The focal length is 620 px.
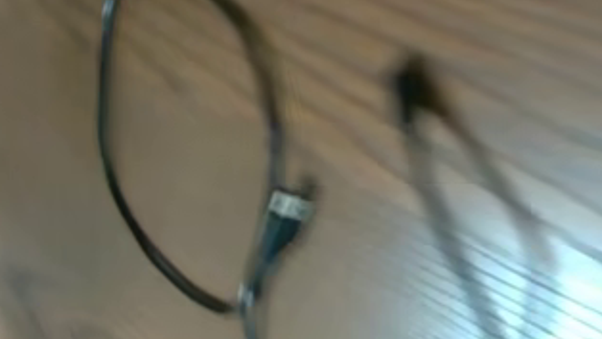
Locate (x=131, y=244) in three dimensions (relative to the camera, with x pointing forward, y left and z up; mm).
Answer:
(402, 102, -47)

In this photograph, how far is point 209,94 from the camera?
321mm

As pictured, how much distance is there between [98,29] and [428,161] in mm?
226

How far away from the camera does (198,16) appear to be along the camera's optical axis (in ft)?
1.04

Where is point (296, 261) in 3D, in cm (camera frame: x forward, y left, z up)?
(30.0, 0.1, -4.4)

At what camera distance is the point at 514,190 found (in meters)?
0.21

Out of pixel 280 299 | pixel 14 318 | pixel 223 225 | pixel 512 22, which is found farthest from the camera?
pixel 14 318

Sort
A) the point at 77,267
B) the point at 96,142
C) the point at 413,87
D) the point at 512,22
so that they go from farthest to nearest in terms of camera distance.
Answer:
the point at 77,267, the point at 96,142, the point at 413,87, the point at 512,22

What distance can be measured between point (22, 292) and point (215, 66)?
1.045 ft

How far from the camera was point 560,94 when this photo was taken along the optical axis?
0.645 ft

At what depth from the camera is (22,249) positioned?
20.22 inches

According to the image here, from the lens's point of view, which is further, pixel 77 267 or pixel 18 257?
pixel 18 257

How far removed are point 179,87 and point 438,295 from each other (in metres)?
0.17

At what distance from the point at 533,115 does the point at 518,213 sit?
35 millimetres

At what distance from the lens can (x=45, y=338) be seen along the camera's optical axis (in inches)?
20.45

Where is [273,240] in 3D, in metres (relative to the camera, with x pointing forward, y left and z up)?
(0.308, 0.012, -0.035)

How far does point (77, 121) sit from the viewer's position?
414 millimetres

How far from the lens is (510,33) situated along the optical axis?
0.21 meters

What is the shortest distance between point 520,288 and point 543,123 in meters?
0.06

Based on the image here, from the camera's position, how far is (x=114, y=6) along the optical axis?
0.36 m

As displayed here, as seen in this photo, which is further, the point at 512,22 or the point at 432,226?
the point at 432,226

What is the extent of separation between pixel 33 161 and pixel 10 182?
48 millimetres

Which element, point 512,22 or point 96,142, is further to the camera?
point 96,142
